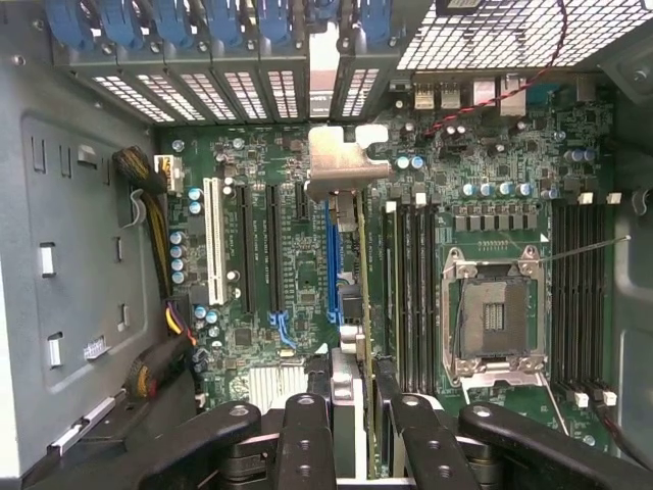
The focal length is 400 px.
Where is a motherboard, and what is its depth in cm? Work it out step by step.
Location: (480, 319)
Endpoints: (170, 251), (611, 271)
Span in pixels = sqrt((611 - 170)^2 + (271 - 251)^2) = 441 px
Real span: about 31.7 cm
Distance = focal length * real span / span in pixels = 400 * 31.7 / 441 = 28.8 cm
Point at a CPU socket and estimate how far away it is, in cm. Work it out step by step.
Location: (491, 296)
Endpoints: (491, 258), (494, 379)
Span in pixels = sqrt((494 - 491)^2 + (379 - 258)^2) = 121 px
Real span: about 8.6 cm
Distance = focal length * real span / span in pixels = 400 * 8.6 / 121 = 28.4 cm
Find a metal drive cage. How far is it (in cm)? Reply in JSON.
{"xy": [191, 61], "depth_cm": 17.1}
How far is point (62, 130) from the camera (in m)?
0.177
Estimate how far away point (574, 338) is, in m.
0.293
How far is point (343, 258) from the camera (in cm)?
28.4
